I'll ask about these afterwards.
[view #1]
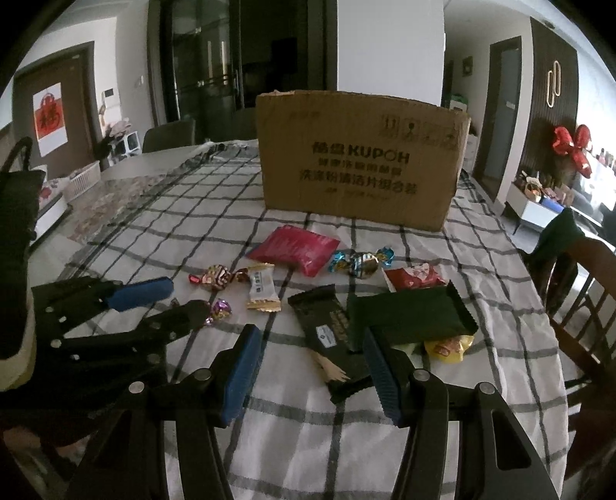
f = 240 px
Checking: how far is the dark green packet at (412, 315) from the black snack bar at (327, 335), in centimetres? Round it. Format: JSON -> {"estimate_cm": 6}
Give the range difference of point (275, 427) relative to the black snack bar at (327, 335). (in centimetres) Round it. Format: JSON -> {"estimate_cm": -4}
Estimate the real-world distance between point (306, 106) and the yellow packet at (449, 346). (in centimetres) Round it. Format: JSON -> {"estimate_cm": 25}
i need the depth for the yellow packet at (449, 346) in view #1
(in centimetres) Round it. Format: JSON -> {"estimate_cm": 14}
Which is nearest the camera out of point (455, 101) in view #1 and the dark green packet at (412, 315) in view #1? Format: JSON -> {"estimate": "dark green packet at (412, 315) in view #1"}
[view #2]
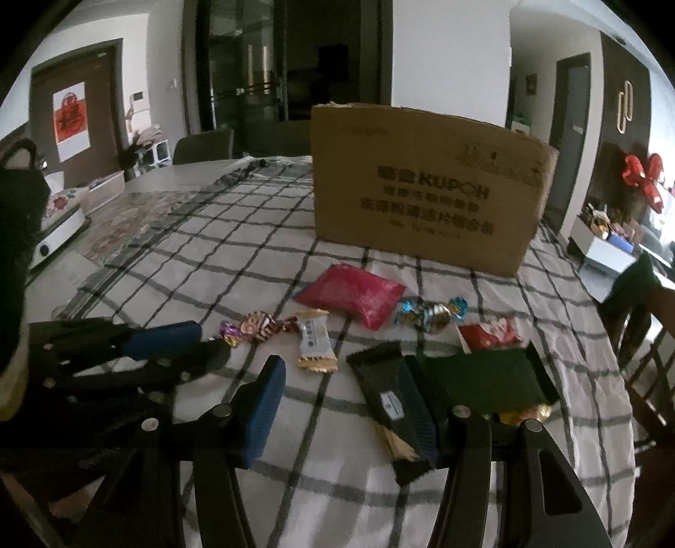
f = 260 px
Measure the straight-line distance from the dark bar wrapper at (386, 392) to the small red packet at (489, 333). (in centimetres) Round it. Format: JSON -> {"estimate_cm": 9}
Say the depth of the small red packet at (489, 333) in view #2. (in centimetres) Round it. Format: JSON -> {"estimate_cm": 17}
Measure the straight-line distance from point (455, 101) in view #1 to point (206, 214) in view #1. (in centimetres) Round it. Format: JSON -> {"estimate_cm": 421}
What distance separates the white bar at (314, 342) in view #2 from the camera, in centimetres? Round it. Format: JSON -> {"estimate_cm": 17}
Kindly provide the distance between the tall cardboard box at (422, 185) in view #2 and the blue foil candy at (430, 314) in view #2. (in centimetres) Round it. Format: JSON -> {"estimate_cm": 12}
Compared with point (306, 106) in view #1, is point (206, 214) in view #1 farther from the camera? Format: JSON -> {"estimate": true}
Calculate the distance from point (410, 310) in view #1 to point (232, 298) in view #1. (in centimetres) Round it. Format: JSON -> {"estimate_cm": 14}
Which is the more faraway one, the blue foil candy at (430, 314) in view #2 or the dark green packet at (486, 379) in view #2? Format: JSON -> {"estimate": "blue foil candy"}
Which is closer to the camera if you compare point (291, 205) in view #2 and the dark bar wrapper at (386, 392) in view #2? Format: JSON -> {"estimate": "dark bar wrapper at (386, 392) in view #2"}
